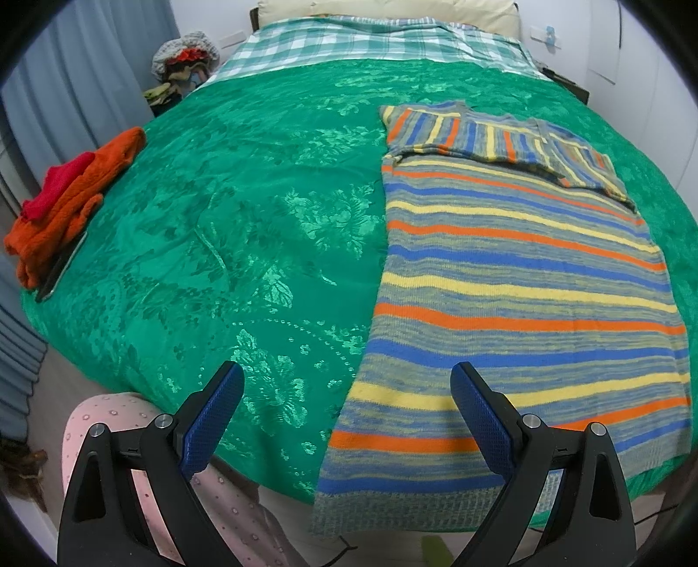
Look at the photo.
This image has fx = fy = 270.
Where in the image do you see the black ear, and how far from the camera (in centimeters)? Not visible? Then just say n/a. n/a
What distance separates the spot at (275, 447) from the camera? Report lengths in centimeters. Just the number. 13.3
Does the spot at (486, 360) fall at a range of less than 7 centimeters from the camera? No.
What is the depth value of the striped knit sweater seen at (515, 279)? Report lengths in centimeters. Just the number. Not visible? Then just say n/a. 17.6
